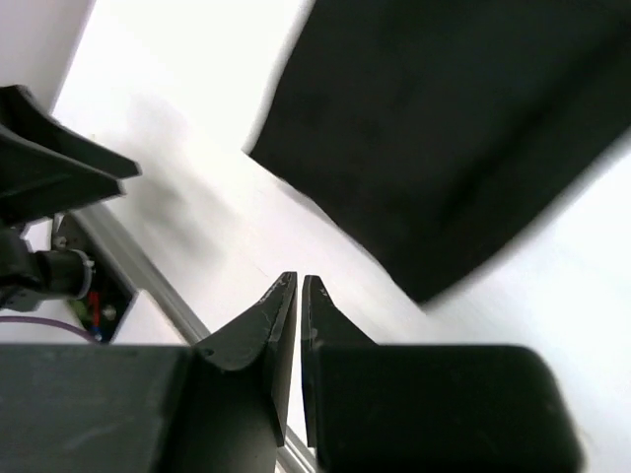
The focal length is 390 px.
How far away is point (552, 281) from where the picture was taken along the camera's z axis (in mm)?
255

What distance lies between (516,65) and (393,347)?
25.7 centimetres

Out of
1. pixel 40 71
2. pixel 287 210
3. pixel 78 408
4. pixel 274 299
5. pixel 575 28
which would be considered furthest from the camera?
pixel 40 71

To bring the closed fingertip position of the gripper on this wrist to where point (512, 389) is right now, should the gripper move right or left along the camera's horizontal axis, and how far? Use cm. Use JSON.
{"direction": "right", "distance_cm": 2.3}

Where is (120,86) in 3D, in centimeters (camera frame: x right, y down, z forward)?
(-26.4, -21.2, 51.8)

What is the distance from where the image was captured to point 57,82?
2.031ft

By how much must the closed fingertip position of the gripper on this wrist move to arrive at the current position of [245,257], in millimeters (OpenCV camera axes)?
(-64, -1, 241)

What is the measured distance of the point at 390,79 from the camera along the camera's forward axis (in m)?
0.255

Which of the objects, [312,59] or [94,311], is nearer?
[312,59]

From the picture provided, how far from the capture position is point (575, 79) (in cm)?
22.9

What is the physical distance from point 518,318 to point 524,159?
4.25 inches

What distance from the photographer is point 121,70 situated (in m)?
0.520

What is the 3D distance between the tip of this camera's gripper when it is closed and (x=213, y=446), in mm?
96

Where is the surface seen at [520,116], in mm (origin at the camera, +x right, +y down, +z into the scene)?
(128, -79, 240)

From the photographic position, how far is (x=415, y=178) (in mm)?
270

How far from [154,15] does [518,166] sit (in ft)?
1.569

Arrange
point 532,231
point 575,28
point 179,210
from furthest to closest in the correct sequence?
point 179,210
point 532,231
point 575,28

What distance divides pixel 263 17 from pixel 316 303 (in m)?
0.380

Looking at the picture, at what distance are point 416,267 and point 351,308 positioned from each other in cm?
6.9

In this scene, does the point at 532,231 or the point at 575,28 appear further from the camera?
the point at 532,231

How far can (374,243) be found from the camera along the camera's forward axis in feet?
1.020

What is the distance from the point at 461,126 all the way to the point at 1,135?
312 millimetres

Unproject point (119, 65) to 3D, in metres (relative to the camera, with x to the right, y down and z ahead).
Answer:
(-0.268, -0.242, 0.522)

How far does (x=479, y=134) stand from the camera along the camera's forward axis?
0.246 m

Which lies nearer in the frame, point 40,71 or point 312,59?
point 312,59

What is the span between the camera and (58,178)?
0.283m

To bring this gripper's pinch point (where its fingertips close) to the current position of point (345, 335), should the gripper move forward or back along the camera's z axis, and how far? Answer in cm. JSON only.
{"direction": "back", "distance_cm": 6.2}
